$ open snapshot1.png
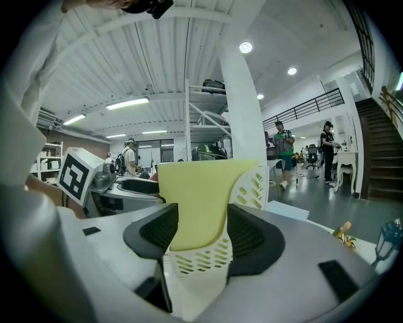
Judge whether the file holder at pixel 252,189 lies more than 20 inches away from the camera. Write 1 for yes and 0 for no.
0

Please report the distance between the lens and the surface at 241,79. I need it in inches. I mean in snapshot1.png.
30.7 inches

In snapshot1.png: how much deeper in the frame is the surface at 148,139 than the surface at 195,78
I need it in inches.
125.7 inches

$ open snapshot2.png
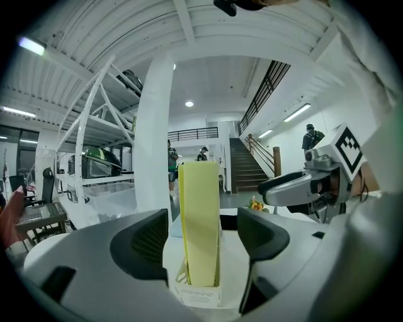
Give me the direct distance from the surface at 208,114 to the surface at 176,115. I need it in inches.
100.2 inches

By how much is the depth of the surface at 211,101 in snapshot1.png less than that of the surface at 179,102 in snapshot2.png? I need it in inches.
188.0 inches

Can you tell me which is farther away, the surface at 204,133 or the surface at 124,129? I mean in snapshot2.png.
The surface at 204,133

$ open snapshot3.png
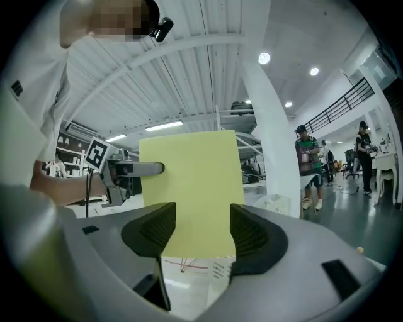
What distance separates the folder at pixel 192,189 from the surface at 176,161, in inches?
2.6 inches

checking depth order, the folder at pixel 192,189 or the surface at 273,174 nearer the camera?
The folder at pixel 192,189

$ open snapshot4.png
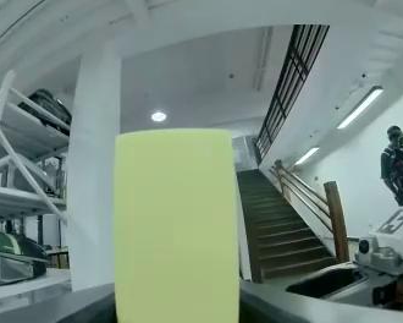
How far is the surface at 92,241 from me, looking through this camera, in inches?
28.5 inches

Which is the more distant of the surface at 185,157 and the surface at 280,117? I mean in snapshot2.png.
The surface at 185,157

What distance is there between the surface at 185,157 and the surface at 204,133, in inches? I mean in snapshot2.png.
91.2 inches

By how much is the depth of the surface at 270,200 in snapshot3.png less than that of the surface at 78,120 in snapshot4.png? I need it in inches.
28.5 inches

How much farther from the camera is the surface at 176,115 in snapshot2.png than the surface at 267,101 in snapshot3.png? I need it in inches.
243.1 inches

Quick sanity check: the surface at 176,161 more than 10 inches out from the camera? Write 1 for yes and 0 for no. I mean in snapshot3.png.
0

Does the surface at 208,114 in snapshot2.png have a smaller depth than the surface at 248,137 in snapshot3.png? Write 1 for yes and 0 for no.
0

